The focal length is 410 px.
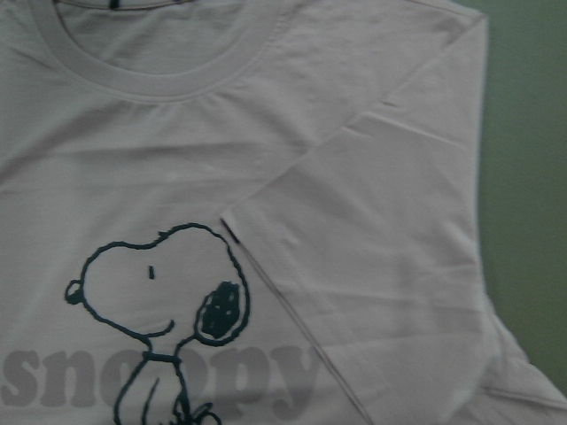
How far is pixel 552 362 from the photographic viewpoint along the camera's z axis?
9.54 inches

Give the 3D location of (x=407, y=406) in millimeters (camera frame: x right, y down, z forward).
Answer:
(73, 116, 243)

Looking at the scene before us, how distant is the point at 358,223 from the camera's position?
0.847 feet

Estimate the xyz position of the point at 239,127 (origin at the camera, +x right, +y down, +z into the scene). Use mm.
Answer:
(-30, -56, 273)

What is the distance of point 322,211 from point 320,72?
3.69 inches

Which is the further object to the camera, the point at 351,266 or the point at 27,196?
the point at 27,196

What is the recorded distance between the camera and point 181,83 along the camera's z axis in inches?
11.02

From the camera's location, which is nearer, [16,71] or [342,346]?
[342,346]

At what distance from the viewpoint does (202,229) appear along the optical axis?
26.6 cm

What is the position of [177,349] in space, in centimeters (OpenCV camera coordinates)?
(-6.7, 8.7, 25.7)

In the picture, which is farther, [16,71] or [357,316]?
[16,71]

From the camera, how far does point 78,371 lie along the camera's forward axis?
0.854 ft

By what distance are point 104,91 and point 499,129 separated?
264 millimetres

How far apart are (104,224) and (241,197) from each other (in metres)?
0.093

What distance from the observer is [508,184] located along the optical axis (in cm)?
25.6

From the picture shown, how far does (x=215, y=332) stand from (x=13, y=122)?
0.667 feet

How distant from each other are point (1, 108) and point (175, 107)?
0.127m

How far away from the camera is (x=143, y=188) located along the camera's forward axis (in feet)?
0.894

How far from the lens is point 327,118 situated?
0.269 m

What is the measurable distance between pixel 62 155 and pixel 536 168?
1.019 ft

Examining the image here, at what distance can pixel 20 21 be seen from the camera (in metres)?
0.295
